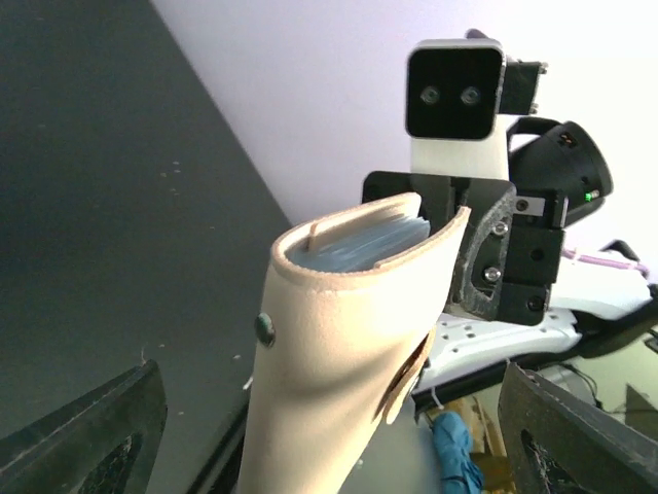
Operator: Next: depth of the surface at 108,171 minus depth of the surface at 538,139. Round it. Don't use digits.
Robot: Fourteen centimetres
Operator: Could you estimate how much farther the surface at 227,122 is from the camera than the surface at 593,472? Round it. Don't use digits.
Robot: Sixty-five centimetres
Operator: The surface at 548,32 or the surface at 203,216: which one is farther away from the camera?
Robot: The surface at 548,32
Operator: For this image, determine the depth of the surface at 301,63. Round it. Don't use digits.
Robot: Seventy-three centimetres
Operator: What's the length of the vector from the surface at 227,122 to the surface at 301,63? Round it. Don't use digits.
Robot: Seventeen centimetres
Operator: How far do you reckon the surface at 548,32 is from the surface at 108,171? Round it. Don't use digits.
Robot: Sixty-four centimetres
